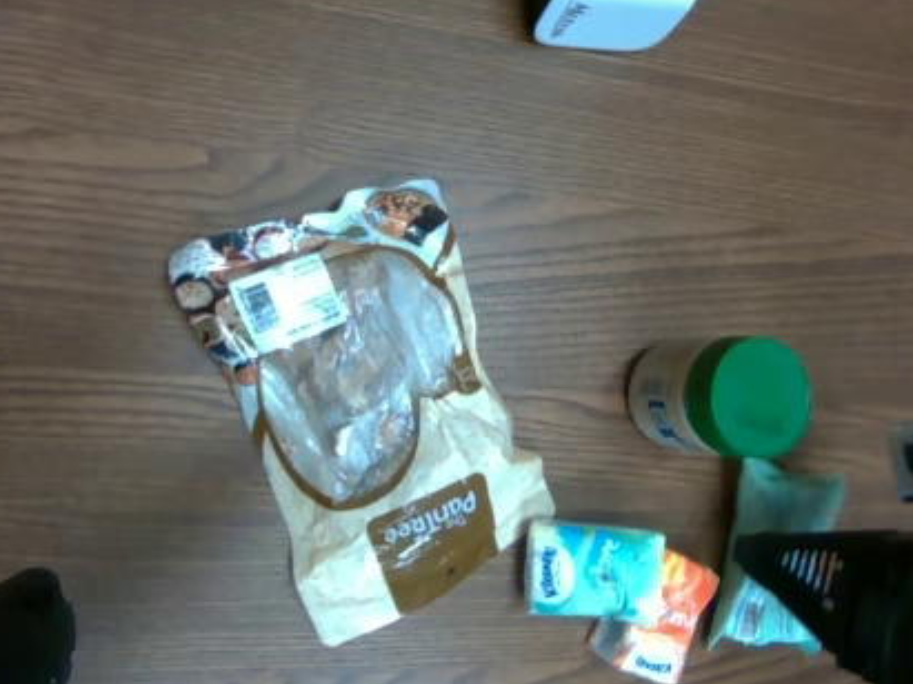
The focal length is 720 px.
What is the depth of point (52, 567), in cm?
36.1
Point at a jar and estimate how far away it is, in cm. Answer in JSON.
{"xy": [718, 394], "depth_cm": 37.5}
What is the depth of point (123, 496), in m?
0.37
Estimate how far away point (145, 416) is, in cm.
37.6
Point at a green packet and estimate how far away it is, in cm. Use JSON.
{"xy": [787, 503], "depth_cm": 44.7}
